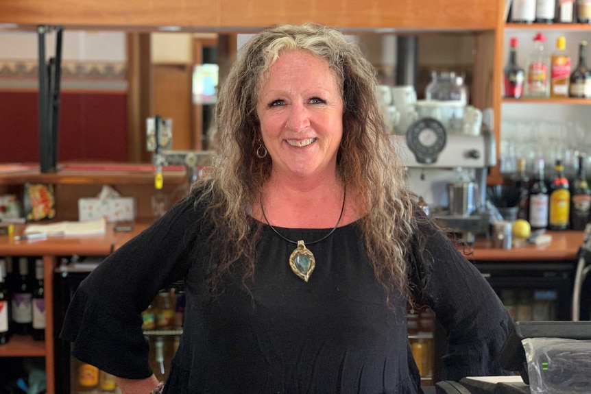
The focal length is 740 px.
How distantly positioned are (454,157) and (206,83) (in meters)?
4.18

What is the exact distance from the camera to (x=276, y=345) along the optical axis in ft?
4.75

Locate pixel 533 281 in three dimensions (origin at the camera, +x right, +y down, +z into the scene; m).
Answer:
(1.01, 0.36, 3.16)

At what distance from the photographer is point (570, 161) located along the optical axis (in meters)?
3.88

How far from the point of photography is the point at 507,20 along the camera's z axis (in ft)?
12.3

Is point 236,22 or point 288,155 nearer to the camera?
point 288,155

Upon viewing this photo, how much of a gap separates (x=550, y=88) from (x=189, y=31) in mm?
1861

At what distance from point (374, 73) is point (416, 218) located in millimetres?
343

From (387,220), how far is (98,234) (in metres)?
2.01

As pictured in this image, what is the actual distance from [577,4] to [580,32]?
13.3 inches

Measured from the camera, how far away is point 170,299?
3.31 metres

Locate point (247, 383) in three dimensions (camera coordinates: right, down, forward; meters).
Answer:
(-0.09, 0.37, 1.46)

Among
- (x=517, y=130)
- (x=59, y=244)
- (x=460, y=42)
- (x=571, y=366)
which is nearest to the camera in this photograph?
(x=571, y=366)

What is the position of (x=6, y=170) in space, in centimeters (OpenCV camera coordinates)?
(-141, -13, 363)

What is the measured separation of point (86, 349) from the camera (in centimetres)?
167

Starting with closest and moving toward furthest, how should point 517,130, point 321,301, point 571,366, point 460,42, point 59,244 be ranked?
point 571,366 → point 321,301 → point 59,244 → point 517,130 → point 460,42

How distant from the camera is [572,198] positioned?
3658 millimetres

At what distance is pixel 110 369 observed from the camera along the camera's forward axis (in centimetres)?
168

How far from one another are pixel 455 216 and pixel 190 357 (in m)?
1.94

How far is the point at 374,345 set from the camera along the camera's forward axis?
147 centimetres

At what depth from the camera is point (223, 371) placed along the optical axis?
58.2 inches

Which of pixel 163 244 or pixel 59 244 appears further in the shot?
pixel 59 244

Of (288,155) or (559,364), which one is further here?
(288,155)
